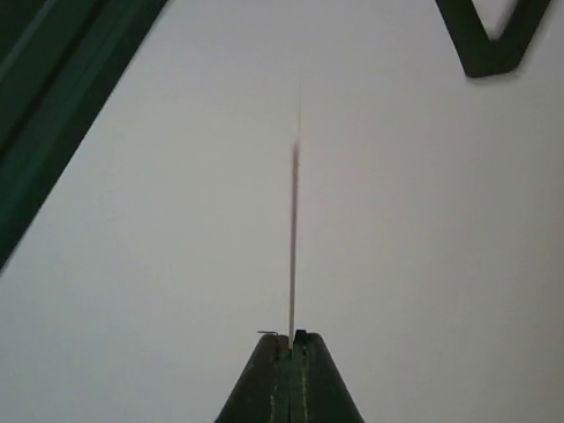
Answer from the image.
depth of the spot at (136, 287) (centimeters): 64.9
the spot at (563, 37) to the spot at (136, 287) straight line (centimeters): 75.0
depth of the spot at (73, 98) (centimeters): 159.7
